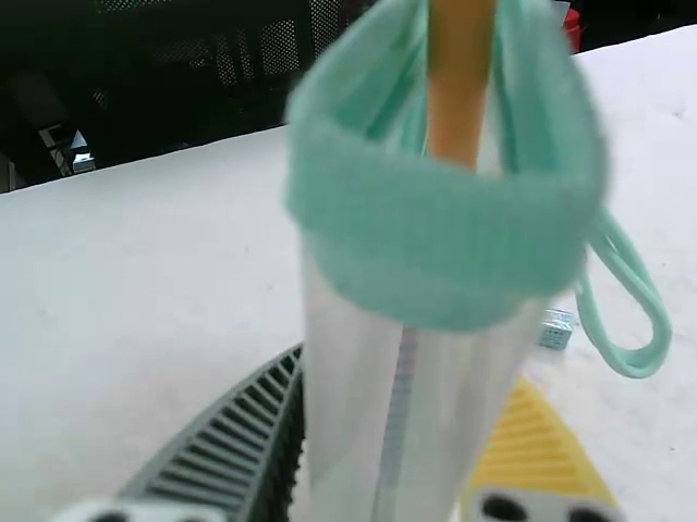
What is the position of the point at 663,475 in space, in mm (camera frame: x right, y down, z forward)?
(148, 101, 229)

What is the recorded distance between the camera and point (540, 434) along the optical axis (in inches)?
3.85

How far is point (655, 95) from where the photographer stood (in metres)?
0.49

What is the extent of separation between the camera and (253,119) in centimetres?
62.4

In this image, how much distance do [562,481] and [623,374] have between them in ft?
0.69

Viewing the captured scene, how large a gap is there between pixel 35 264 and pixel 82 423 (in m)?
0.15

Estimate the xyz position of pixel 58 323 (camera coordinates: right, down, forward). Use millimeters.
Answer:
(-190, 42, 324)

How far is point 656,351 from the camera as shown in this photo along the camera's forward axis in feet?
0.90

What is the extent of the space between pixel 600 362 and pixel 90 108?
1.854ft

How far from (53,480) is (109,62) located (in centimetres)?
42.6

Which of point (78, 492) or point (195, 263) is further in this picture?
point (195, 263)

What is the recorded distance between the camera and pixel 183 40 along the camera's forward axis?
51.8cm

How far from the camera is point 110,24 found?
477mm

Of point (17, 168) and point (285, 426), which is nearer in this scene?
point (285, 426)

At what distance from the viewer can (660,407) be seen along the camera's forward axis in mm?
254

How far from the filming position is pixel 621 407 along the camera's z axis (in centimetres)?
25.6

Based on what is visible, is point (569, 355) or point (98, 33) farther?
point (98, 33)
